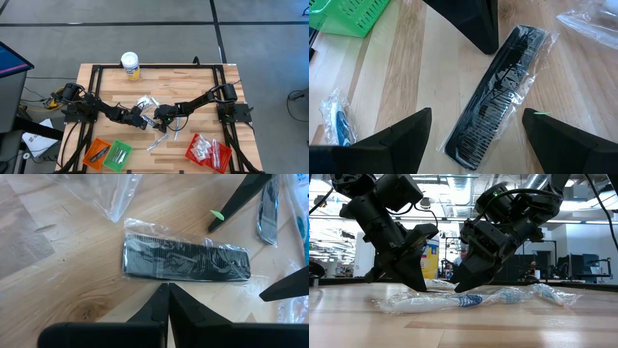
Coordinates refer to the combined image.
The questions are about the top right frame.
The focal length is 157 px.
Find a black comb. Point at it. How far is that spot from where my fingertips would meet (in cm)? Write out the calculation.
Where the fingertips would meet: at (478, 114), depth: about 10.9 cm
Black comb: at (499, 96), depth: about 12.3 cm
Ahead = object depth - fingertip depth = 12.3 - 10.9 = 1.4 cm
Right of the fingertips: about 1.7 cm
Down from the fingertips: about -1.2 cm
Total distance = sqrt(ahead^2 + right^2 + down^2) = sqrt(1.4^2 + 1.7^2 + (-1.2)^2) = 2.5 cm
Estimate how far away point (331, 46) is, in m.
0.251
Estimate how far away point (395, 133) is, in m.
0.068
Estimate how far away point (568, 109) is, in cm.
10.4
